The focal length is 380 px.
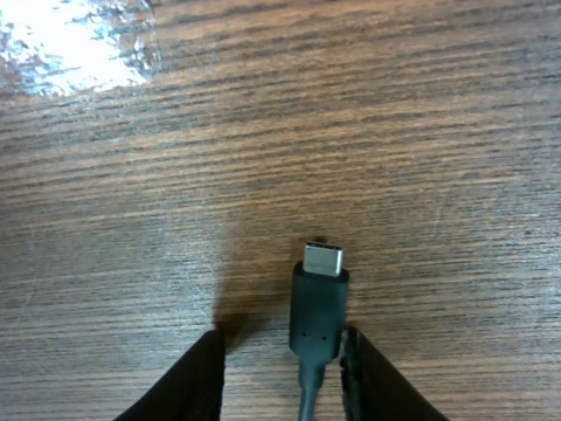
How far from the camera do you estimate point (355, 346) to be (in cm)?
8.3

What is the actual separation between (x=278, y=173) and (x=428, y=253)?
1.45 inches

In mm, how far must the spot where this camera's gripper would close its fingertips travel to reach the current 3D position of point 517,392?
62

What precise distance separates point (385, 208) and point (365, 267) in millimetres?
15

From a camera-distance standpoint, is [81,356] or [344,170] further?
[81,356]

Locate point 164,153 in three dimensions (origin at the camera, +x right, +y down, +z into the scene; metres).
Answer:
(-0.024, -0.012, 0.078)

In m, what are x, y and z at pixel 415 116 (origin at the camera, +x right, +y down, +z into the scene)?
(0.025, -0.018, 0.070)

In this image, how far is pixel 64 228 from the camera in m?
0.09

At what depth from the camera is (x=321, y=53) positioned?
0.07 m

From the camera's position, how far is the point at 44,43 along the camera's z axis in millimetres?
71

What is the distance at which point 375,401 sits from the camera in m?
0.07

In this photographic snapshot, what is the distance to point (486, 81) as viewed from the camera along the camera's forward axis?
0.07 meters

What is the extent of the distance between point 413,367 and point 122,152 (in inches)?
3.42

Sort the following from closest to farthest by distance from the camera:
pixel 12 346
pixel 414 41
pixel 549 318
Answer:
pixel 414 41 → pixel 549 318 → pixel 12 346

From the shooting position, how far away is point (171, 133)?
7.6cm

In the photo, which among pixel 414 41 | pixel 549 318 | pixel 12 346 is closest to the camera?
pixel 414 41

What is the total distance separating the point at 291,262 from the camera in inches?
3.39

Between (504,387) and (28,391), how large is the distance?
136 mm

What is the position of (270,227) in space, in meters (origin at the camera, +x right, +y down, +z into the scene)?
(-0.002, 0.004, 0.083)

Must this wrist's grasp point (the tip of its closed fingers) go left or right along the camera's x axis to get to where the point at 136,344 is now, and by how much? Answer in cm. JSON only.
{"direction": "left", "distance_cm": 4.0}

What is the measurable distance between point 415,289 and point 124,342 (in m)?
0.08

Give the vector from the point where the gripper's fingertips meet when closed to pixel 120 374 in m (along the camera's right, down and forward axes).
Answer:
(-0.046, 0.012, 0.013)

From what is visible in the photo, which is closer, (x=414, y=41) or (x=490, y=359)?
(x=414, y=41)

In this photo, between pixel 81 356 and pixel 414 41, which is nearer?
pixel 414 41

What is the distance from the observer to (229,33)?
0.219 ft

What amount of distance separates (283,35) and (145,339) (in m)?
0.08
